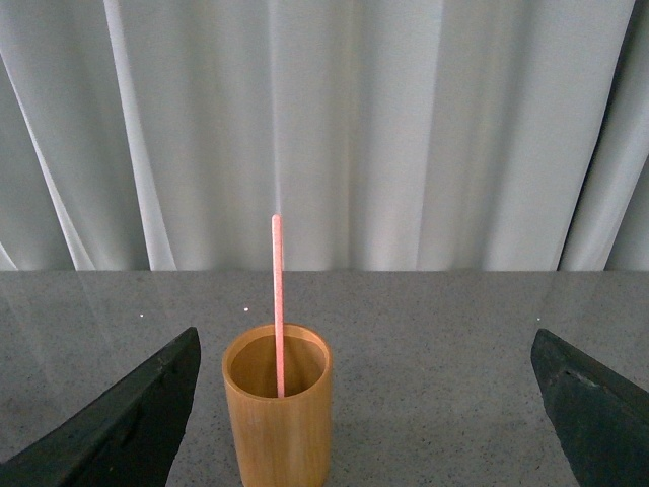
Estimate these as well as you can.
Prompt: Does pixel [442, 195] appear deeper in the image than pixel [629, 364]? Answer in JSON.
Response: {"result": true}

Prompt: I'd like the distance from the camera to pixel [224, 167]. Report lengths in cm. Answer in JSON.
Response: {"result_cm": 58.1}

Prompt: How far away does pixel [94, 161] sit from the point where this was shot (cm)? Answer in JSON.
Response: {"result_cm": 56.2}

Prompt: What's the difference between how far pixel [226, 123] is and how far pixel [304, 450] is from the camera (cm)? Answer in JSON.
Response: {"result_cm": 25.2}

Prompt: From this vantage point, how far off is pixel [344, 139] (cm)? Answer in JSON.
Response: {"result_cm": 55.1}

